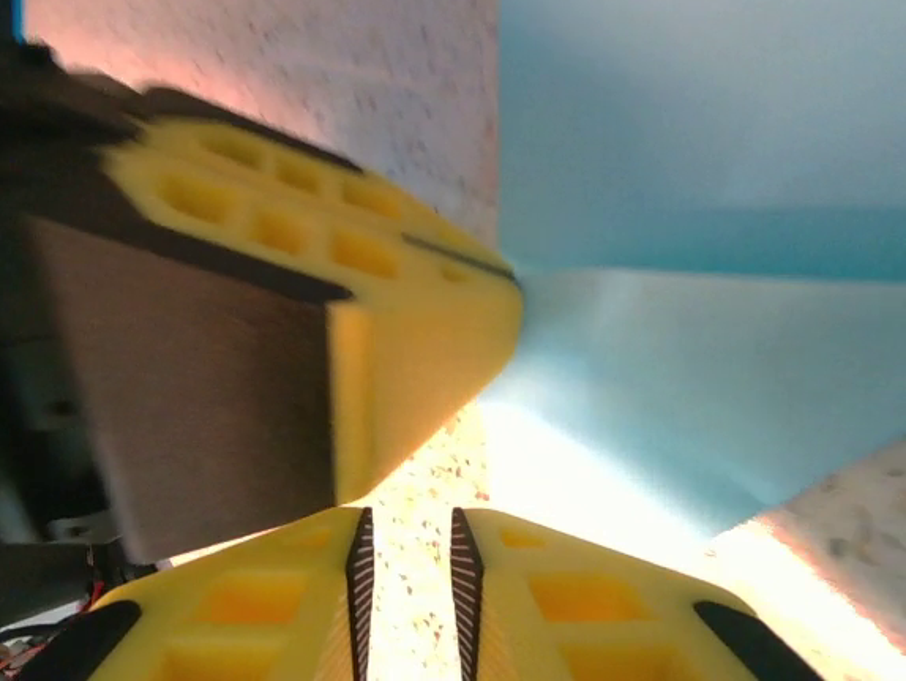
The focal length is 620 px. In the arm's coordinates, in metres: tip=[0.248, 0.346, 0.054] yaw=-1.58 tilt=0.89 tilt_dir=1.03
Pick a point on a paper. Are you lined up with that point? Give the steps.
Paper: at (685, 160)
Where the gripper would land if lowered straight down: (578, 470)
Error right in the image ≈ 0.021 m
Error up in the image ≈ 0.058 m
Image right, in the arm's axes = (cos(yaw), sin(yaw)) = (cos(-1.58), sin(-1.58)) = (-0.009, -1.000)
Image up, in the arm's axes = (-sin(yaw), cos(yaw)) = (1.000, -0.009)
Move = error right × image right + error up × image up = 0.021 × (-0.009, -1.000) + 0.058 × (1.000, -0.009) = (0.058, -0.022) m
Target = tip + move = (0.248, 0.346) + (0.058, -0.022) = (0.306, 0.324) m
Distance to move = √(0.058² + (-0.022)²) = 0.062 m
Lined up (within 0.02 m)? 0.062 ≥ 0.02, so no
